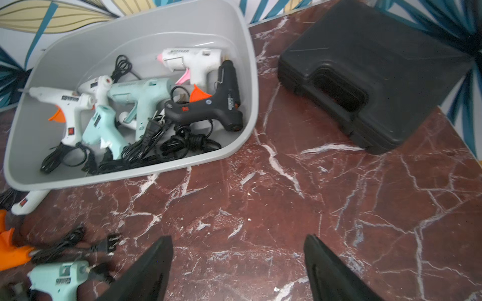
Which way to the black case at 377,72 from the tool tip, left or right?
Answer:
Right, judging by the image.
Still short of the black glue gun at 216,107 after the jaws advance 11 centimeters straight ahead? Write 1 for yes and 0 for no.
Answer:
1
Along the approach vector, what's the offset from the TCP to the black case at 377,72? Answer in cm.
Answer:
Looks like 22.7 centimeters.
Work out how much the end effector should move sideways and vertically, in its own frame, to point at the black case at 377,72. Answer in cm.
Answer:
Shift 21.9 centimeters right and 6.9 centimeters up.
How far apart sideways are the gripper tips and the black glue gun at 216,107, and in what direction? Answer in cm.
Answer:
Just about 4.0 centimeters left.
